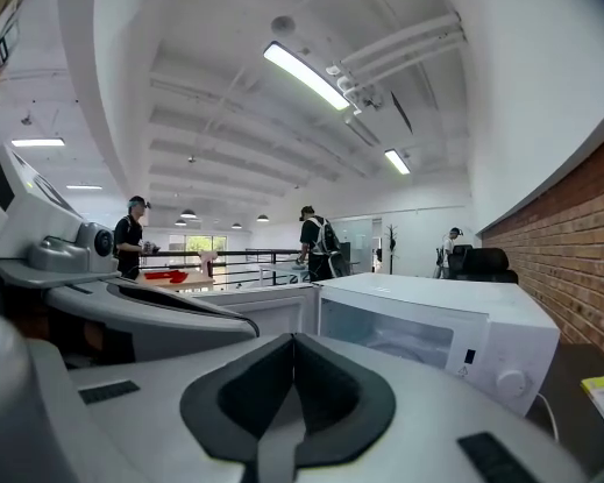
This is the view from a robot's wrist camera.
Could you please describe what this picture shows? A wide-angle view from a robot's gripper shows a white microwave with its door open in a large white room, with several people standing in the background and a brick wall on the right.
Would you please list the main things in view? Microwave, people, ceiling lights, railing, brick wall, black chair, robot parts
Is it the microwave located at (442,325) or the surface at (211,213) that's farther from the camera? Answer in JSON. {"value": "surface at (211,213)"}
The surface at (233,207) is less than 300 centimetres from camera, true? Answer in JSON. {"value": false}
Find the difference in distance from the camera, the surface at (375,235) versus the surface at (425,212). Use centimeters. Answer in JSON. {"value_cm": 79}
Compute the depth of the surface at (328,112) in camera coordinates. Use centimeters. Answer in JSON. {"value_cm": 268}
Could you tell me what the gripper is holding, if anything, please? Nothing that can be seen
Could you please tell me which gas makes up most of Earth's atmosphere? Nitrogen
